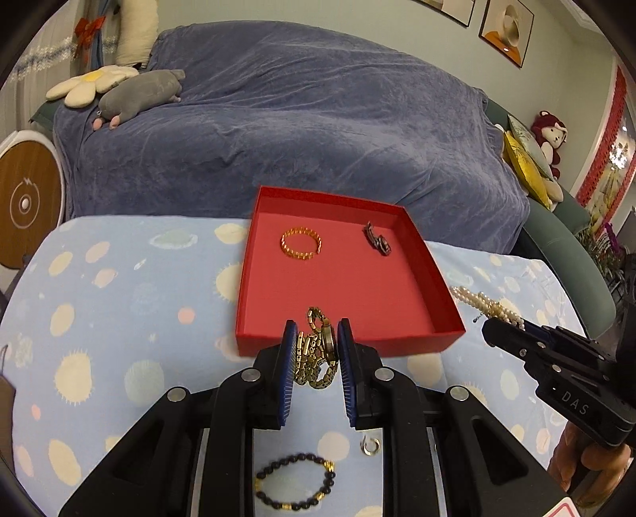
(1) Which has the lower depth value, the gold watch at <315, 350> or the spot at <308, 224>?
Solution: gold watch at <315, 350>
(2) I'd like to know which is nearer the camera: the red box at <424, 277> or the spot at <427, 188>.
Solution: red box at <424, 277>
(3) Guess how far the spot at <483, 303> is from the lens. Use m. Just the number.
Solution: 0.155
(4) Distance of the gold watch at <315, 350> relative to the red box at <424, 277>? Use m. Just the number.
Solution: 0.266
